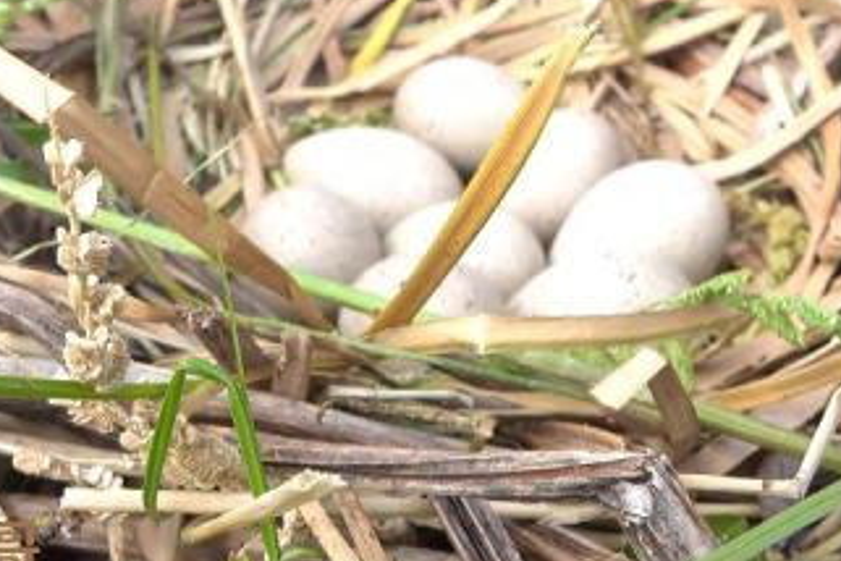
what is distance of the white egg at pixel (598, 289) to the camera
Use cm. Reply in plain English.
Along the camera's viewing axis, the white egg at pixel (598, 289) is 49.9 cm out.
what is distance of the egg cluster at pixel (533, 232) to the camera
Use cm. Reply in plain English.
Along the camera's viewing axis, the egg cluster at pixel (533, 232) is 57.2 cm out.
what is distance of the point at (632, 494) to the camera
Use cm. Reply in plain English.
Along the camera's viewing axis, the point at (632, 494) is 34.6 cm out.
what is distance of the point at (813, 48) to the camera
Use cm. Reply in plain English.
Along the camera's viewing axis, the point at (813, 48) is 58.8 cm out.
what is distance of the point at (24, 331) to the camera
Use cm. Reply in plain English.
Along the camera's viewing axis, the point at (24, 331) is 40.0 cm out.
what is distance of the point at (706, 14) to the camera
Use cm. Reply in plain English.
Along the camera's viewing axis, the point at (706, 14) is 62.6 cm out.
